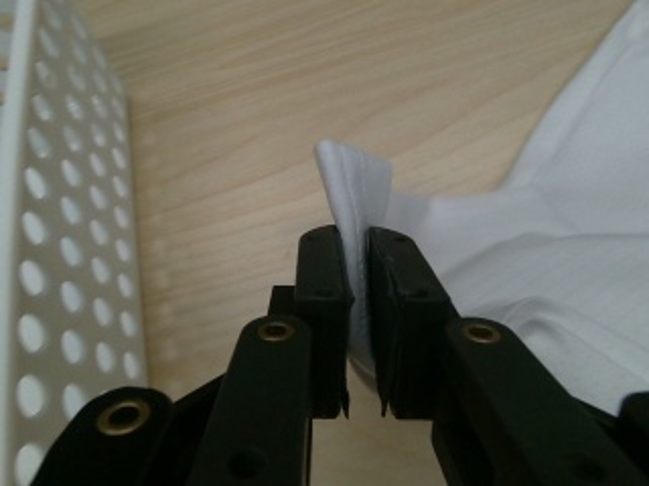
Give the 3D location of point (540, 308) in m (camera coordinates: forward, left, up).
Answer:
(0.134, -0.065, -0.020)

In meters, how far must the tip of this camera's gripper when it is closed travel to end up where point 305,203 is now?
0.069

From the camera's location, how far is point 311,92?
0.199 m

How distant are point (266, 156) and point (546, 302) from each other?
0.120 meters

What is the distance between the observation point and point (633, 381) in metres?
0.113

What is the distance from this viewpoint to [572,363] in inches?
4.73

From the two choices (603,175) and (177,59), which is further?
(177,59)

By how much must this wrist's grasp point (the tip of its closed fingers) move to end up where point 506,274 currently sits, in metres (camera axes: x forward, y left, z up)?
(0.032, -0.051, -0.004)

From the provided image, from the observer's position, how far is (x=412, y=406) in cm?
8.2

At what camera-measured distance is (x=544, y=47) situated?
193 millimetres

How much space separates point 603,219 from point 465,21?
112mm

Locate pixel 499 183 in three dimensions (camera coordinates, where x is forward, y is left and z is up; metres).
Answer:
(0.168, -0.067, 0.023)

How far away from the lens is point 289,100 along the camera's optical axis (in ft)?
0.652

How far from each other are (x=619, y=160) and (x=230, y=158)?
0.503ft

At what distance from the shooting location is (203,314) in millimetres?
161

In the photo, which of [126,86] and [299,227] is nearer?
[299,227]

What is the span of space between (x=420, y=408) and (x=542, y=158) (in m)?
0.126

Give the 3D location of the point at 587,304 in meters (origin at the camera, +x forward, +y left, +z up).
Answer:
(0.133, -0.079, -0.019)

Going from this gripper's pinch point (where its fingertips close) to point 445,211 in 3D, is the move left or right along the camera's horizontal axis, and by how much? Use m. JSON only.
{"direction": "right", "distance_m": 0.037}

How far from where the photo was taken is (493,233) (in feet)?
0.518

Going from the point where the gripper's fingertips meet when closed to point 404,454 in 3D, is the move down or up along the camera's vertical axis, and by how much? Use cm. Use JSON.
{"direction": "down", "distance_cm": 5.9}

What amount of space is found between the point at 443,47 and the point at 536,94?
0.047m

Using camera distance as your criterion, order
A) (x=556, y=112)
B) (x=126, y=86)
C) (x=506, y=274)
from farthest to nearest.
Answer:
(x=126, y=86), (x=556, y=112), (x=506, y=274)

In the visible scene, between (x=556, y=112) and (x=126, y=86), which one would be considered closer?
(x=556, y=112)

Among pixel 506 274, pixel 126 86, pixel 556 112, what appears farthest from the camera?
pixel 126 86

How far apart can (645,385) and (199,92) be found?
0.665 ft

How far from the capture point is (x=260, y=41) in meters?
0.218
